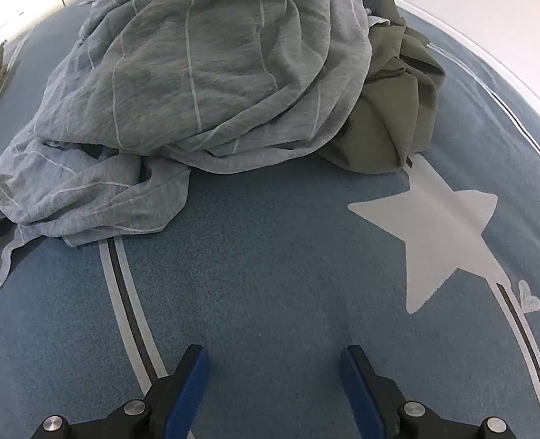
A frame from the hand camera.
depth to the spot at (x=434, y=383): 4.3 in
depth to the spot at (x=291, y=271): 5.5 in
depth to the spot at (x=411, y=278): 5.4 in
